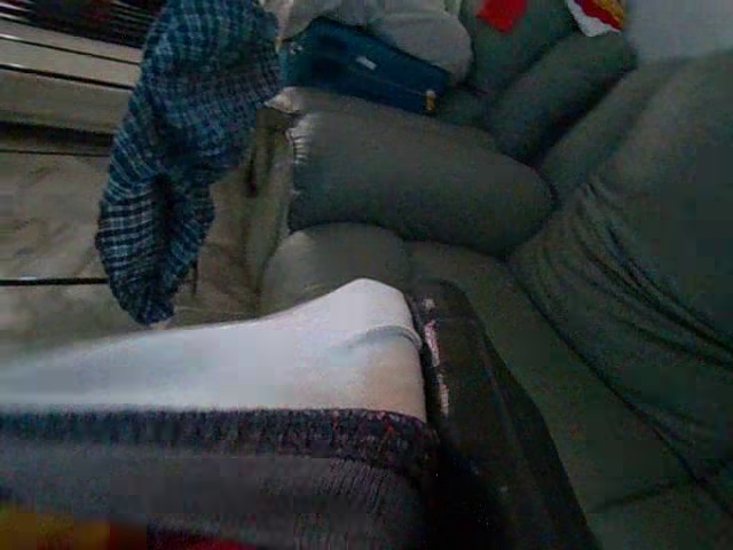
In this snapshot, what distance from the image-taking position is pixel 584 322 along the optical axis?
0.699 m

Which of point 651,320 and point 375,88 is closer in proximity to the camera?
point 651,320

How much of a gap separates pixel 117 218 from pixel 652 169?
2.501 feet

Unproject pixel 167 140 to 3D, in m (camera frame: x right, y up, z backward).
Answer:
(-0.231, 0.152, -0.541)

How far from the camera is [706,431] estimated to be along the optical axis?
1.914 feet

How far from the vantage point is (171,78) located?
0.492m

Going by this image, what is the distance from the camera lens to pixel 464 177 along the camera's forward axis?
0.811m

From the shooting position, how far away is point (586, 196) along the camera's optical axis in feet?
2.611

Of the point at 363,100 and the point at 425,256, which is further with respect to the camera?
the point at 363,100

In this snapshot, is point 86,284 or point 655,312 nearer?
point 655,312

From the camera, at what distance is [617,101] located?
2.809 ft

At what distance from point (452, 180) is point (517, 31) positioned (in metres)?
0.501

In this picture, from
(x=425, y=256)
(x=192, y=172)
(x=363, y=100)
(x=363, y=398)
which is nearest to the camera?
(x=363, y=398)

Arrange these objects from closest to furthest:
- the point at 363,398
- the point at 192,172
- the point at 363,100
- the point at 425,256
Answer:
the point at 363,398 → the point at 192,172 → the point at 425,256 → the point at 363,100

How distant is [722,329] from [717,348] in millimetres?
26

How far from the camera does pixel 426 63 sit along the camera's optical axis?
3.380 ft

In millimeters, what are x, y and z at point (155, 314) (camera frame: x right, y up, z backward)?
(-288, -60, -635)

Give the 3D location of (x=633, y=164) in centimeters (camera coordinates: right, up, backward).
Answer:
(43.1, 17.0, -73.9)

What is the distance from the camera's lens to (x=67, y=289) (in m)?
1.010

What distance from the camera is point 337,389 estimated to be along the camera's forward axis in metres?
0.061

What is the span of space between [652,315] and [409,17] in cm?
74.1

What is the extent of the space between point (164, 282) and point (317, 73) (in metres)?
0.569

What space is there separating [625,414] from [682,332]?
0.444 feet
